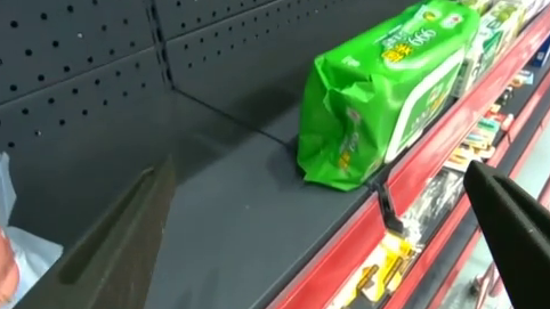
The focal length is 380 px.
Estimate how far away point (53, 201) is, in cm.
32.5
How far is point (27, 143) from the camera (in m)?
0.378
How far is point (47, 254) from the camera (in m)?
0.261
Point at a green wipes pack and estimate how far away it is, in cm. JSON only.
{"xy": [382, 79], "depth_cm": 25.3}
